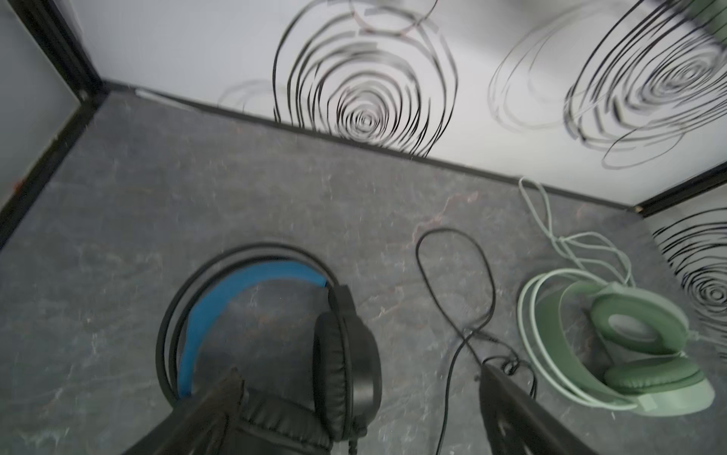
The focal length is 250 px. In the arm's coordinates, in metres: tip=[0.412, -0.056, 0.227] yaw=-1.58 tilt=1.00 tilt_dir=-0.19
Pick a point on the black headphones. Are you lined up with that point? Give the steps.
Black headphones: pixel (278, 424)
Where the gripper would land if lowered vertically: (301, 382)
Offset right in the image ≈ -0.022 m
Offset up in the image ≈ -0.026 m
Image right, in the arm's axes = (cos(yaw), sin(yaw)) = (cos(-1.58), sin(-1.58)) = (-0.009, -1.000)
Image up, in the arm's axes = (-sin(yaw), cos(yaw)) = (1.000, -0.009)
Move = offset right × image right + offset up × image up = -0.022 × (-0.009, -1.000) + (-0.026) × (1.000, -0.009) = (-0.026, 0.022) m
Target = tip + move = (0.412, -0.056) + (-0.026, 0.022) = (0.386, -0.034) m
Length of the move = √((-0.026)² + 0.022²) = 0.034 m
Lined up (within 0.02 m)? 0.034 ≥ 0.02, so no
